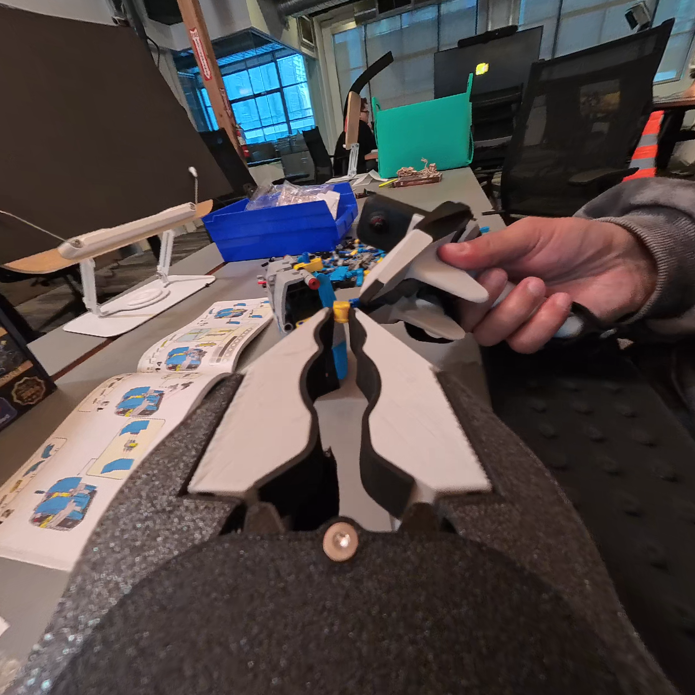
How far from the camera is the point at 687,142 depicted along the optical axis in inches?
111.59

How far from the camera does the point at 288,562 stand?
50 millimetres

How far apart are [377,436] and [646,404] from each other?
21.7 centimetres

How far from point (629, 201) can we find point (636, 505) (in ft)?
0.678

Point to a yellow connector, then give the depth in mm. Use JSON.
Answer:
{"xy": [340, 312], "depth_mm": 138}

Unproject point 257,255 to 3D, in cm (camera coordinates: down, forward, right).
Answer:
(-20.6, 67.2, -20.0)

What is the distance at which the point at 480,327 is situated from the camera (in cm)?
21.9

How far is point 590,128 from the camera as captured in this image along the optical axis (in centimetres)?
107.6

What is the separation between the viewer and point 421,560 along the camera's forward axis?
50 mm

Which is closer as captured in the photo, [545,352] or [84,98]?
[545,352]

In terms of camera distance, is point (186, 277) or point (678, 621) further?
point (186, 277)

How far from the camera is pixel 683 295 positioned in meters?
0.206

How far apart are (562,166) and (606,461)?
1.405 metres

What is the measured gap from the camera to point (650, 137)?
5.703ft

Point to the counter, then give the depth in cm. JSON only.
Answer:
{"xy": [108, 355], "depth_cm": 41.8}

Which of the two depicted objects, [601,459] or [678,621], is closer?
[678,621]

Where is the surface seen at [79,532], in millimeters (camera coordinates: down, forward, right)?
(122, 207, -178)

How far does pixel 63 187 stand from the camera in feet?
1.290

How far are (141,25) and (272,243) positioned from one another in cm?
54.6
